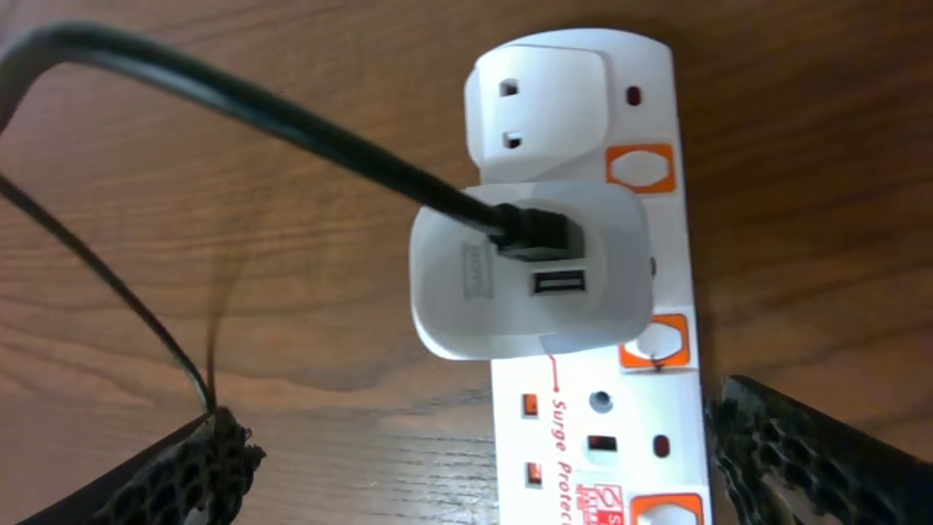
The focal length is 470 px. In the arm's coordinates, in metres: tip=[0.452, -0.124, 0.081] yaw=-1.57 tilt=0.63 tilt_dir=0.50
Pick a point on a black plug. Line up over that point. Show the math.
Black plug: pixel (532, 229)
Where the gripper would land: (528, 387)
Offset right in the picture ≈ 0.015 m
Offset up in the picture ≈ 0.040 m
Picture right, in the arm's axes = (cos(yaw), sin(yaw)) = (cos(-1.57), sin(-1.57)) = (0.001, -1.000)
Picture up, in the arm's axes = (-sin(yaw), cos(yaw)) = (1.000, 0.001)
Move = offset right · picture right + offset up · picture up = 0.015 · (0.001, -1.000) + 0.040 · (1.000, 0.001) = (0.040, -0.015) m
Target = tip + move = (0.452, -0.124) + (0.040, -0.015) = (0.492, -0.139) m
Distance to move = √(0.040² + (-0.015)²) = 0.043 m
Lined up to begin with (within 0.02 m)? 0.043 ≥ 0.02, so no
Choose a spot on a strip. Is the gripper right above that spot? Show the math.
Strip: pixel (613, 439)
Where the gripper would land: (528, 387)
Offset right in the picture ≈ 0.026 m
Offset up in the picture ≈ -0.015 m
Picture right, in the arm's axes = (cos(yaw), sin(yaw)) = (cos(-1.57), sin(-1.57)) = (0.001, -1.000)
Picture up, in the arm's axes = (-sin(yaw), cos(yaw)) = (1.000, 0.001)
Move = offset right · picture right + offset up · picture up = 0.026 · (0.001, -1.000) + (-0.015) · (1.000, 0.001) = (-0.015, -0.026) m
Target = tip + move = (0.452, -0.124) + (-0.015, -0.026) = (0.437, -0.150) m
Distance to move = √((-0.015)² + (-0.026)²) = 0.030 m
Lined up (within 0.02 m)? 0.030 ≥ 0.02, so no
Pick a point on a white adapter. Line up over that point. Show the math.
White adapter: pixel (528, 277)
Where the gripper would land: (528, 387)
Offset right in the picture ≈ 0.007 m
Offset up in the picture ≈ 0.033 m
Picture right, in the arm's axes = (cos(yaw), sin(yaw)) = (cos(-1.57), sin(-1.57)) = (0.001, -1.000)
Picture up, in the arm's axes = (-sin(yaw), cos(yaw)) = (1.000, 0.001)
Move = offset right · picture right + offset up · picture up = 0.007 · (0.001, -1.000) + 0.033 · (1.000, 0.001) = (0.033, -0.007) m
Target = tip + move = (0.452, -0.124) + (0.033, -0.007) = (0.485, -0.131) m
Distance to move = √(0.033² + (-0.007)²) = 0.034 m
Lined up to begin with (within 0.02 m)? 0.034 ≥ 0.02, so no
